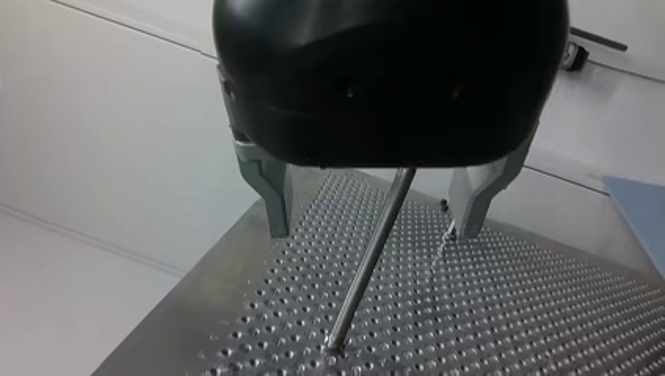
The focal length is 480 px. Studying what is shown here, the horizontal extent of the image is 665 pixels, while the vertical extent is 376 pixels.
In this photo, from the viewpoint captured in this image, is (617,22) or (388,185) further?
(617,22)

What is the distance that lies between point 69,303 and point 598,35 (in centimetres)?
158.3

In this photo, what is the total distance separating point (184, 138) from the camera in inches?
52.22

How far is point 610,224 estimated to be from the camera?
1230 mm

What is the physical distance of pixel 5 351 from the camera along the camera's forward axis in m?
1.050

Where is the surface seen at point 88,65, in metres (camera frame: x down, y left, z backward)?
(-0.373, 0.673, -1.292)

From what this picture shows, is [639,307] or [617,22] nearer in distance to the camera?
[639,307]

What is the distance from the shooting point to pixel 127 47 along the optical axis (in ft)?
4.134

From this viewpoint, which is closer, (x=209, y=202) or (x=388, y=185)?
(x=388, y=185)

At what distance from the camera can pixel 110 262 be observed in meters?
1.449

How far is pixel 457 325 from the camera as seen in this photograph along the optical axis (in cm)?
45.6

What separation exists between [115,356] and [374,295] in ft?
0.781

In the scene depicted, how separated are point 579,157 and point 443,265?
1.059m

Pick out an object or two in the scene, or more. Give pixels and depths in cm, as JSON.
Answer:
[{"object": "upright post", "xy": [369, 259], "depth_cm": 33.6}]

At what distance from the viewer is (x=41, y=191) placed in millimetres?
1453

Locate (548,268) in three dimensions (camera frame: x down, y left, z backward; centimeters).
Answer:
(9.3, -29.8, -67.8)

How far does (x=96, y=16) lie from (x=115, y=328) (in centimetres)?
81.0

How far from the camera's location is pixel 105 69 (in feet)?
4.231
